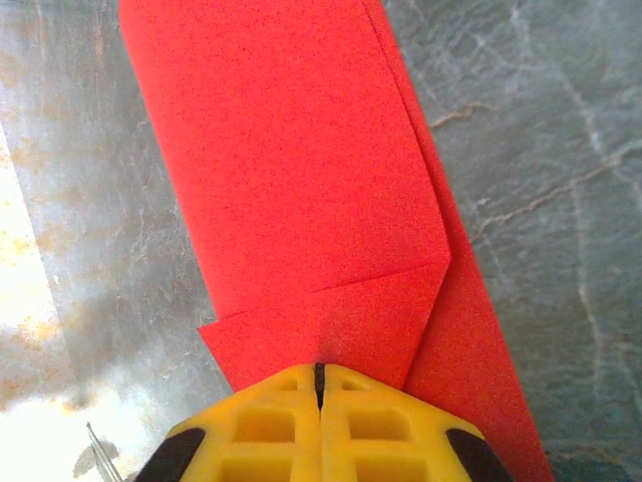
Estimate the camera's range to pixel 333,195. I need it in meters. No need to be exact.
0.08 m

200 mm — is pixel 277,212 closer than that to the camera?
yes

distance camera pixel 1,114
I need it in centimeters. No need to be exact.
53 cm

